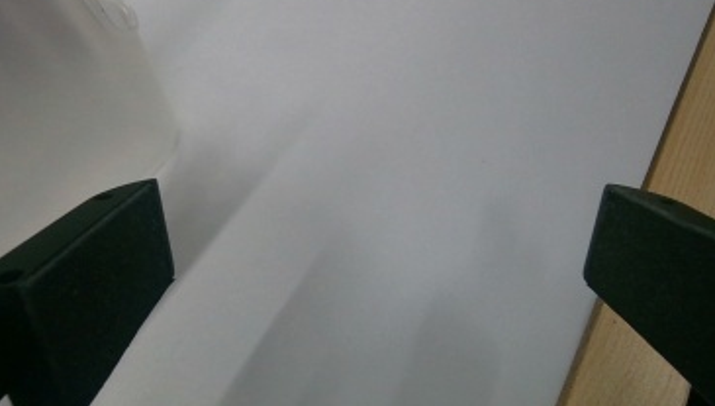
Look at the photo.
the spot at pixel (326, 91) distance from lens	7 inches.
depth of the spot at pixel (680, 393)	4 inches.
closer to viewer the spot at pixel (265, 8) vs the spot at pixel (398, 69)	The spot at pixel (398, 69).
